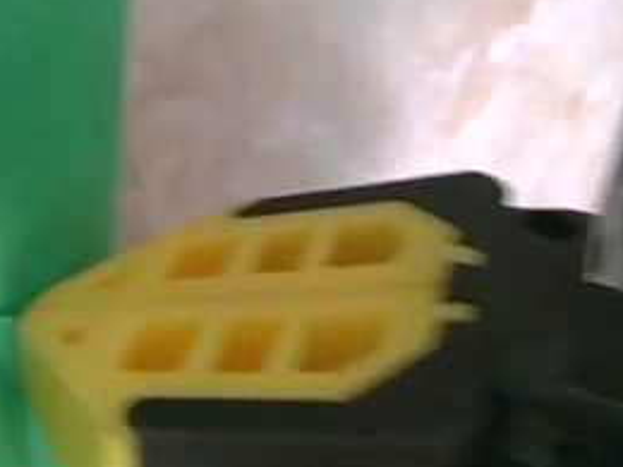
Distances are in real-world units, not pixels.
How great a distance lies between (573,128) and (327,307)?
0.202 meters

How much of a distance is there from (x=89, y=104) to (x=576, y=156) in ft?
0.636

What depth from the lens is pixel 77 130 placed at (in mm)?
140

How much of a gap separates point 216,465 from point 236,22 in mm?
90

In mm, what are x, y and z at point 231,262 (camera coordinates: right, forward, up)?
(-11, 127, -4)

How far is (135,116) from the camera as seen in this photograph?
14.9 cm

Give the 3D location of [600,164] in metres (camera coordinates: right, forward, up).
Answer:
(0.089, 0.317, 0.022)

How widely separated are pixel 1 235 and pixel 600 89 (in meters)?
0.222

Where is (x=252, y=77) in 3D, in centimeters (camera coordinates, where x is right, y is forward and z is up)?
(-1.1, 17.1, 2.8)

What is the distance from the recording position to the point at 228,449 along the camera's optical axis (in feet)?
0.319

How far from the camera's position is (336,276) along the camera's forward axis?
0.116m

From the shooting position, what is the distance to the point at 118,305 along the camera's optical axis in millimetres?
125

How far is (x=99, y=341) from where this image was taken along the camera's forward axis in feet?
0.388

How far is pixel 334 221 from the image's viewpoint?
0.417 ft

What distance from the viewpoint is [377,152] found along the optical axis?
8.25 inches

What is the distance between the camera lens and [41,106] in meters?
0.133
